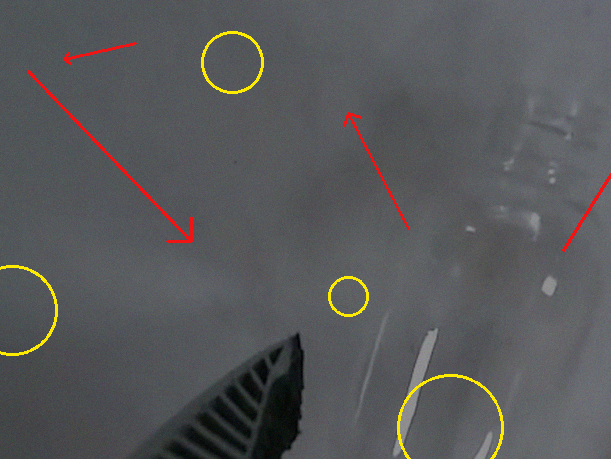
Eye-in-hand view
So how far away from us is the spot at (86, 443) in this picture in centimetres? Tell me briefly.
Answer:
Roughly 15.2 centimetres.
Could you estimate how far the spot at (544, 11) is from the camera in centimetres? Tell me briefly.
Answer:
12.5 centimetres or so.
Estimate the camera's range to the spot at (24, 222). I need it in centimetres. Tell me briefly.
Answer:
Maybe 14.3 centimetres.
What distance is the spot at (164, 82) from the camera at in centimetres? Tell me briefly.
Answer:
About 13.5 centimetres from the camera.
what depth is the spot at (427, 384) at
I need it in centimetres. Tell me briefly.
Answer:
About 14.2 centimetres from the camera.
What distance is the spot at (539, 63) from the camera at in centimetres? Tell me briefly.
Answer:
Roughly 12.7 centimetres from the viewpoint.
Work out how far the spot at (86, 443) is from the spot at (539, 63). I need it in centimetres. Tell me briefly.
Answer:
Estimated: 13.5 centimetres.
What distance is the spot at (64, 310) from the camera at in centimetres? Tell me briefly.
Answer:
Its depth is about 14.6 centimetres.
